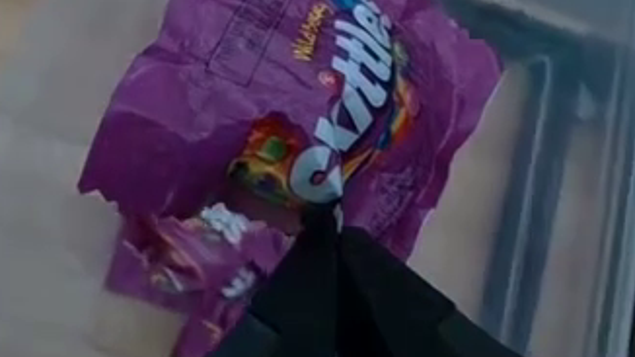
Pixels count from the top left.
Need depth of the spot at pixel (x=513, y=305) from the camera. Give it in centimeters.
34.0 cm

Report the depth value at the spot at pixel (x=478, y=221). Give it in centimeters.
34.9 cm

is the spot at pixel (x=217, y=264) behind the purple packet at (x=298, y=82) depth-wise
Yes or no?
yes

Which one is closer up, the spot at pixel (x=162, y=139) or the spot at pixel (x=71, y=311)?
the spot at pixel (x=162, y=139)

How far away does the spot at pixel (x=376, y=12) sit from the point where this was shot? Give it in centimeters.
11.2 cm

